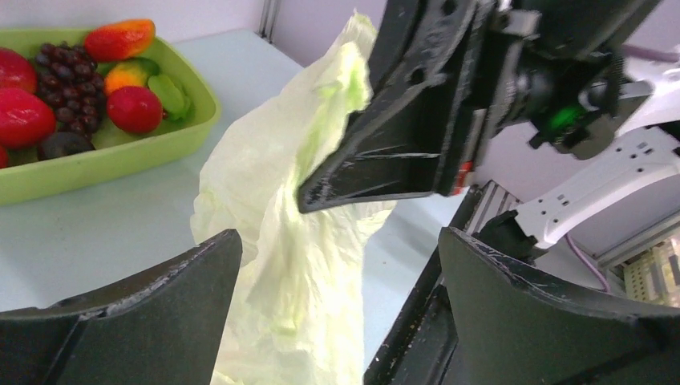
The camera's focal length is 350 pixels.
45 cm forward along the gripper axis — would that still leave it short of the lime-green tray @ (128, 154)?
no
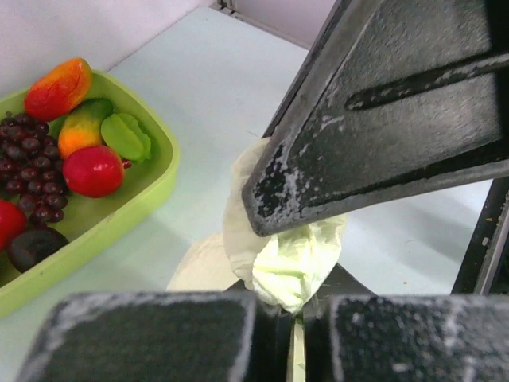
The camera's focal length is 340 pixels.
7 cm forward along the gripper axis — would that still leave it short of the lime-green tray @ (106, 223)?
yes
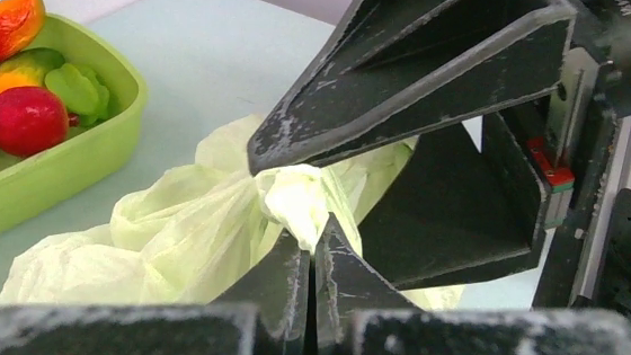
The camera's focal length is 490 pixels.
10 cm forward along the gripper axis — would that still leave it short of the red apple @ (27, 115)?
yes
